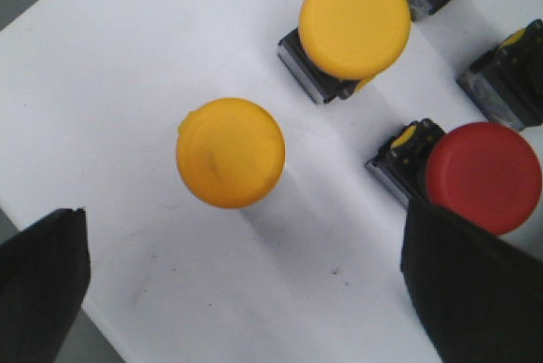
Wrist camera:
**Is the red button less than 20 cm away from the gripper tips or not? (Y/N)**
Y.

